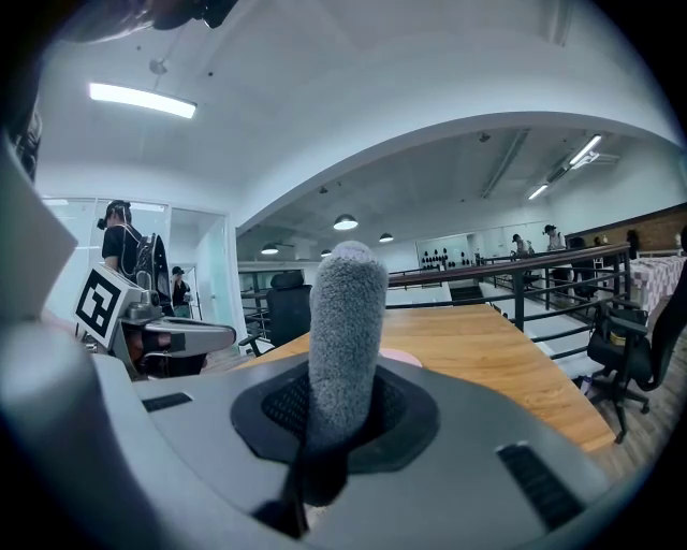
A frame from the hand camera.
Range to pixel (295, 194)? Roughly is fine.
198 centimetres
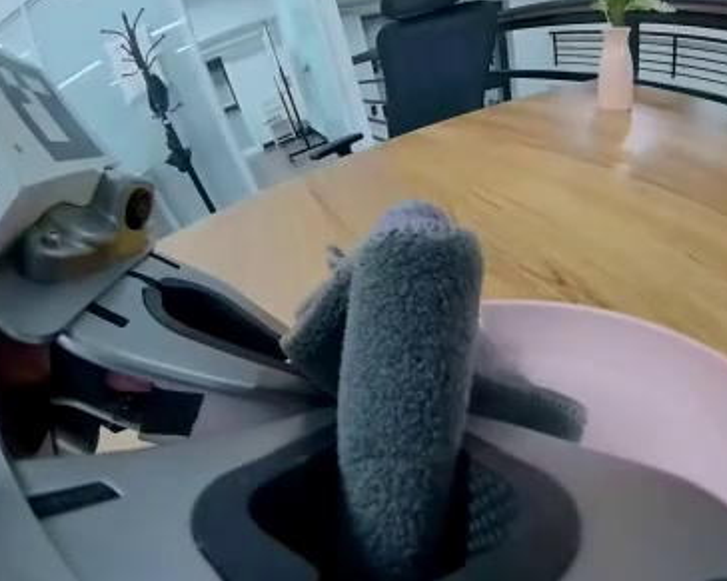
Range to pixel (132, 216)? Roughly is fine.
11 centimetres
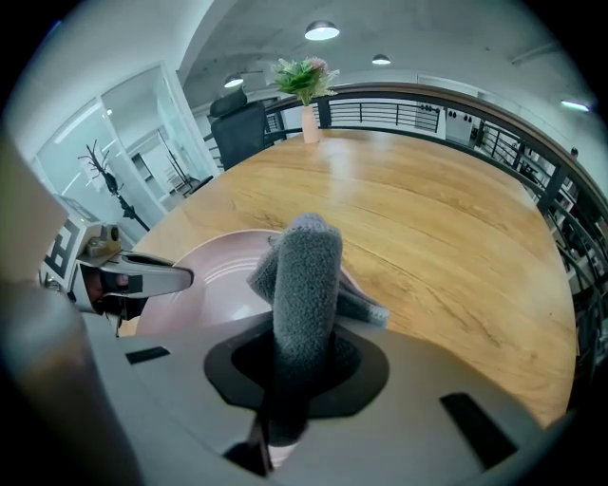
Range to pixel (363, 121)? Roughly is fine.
375 centimetres
